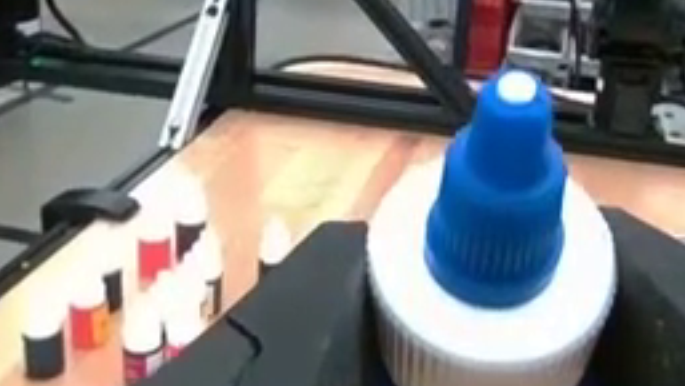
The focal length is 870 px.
- Tell me the distance from the viewpoint to the cap located at (491, 328). Reply in plain English.
- The camera is 8.7 cm from the cap located at (491, 328).
- Tell me the distance from the viewpoint to the point at (614, 240). Reply in plain English.
- The camera is 9.5 cm from the point at (614, 240).
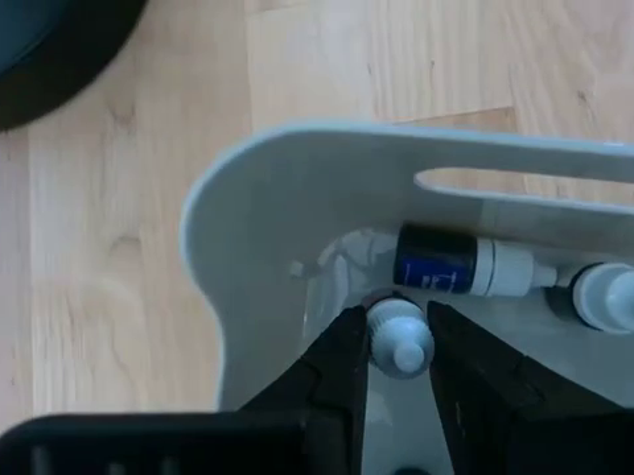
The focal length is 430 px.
- Tell me the distance from the viewpoint to the small white-capped food coloring bottle located at (399, 335). Reply in plain English.
- The camera is 8.8 cm from the small white-capped food coloring bottle located at (399, 335).
- Tell me the distance from the viewpoint to the dark blue bottle located at (451, 259). Reply in plain English.
- The camera is 10.8 cm from the dark blue bottle located at (451, 259).
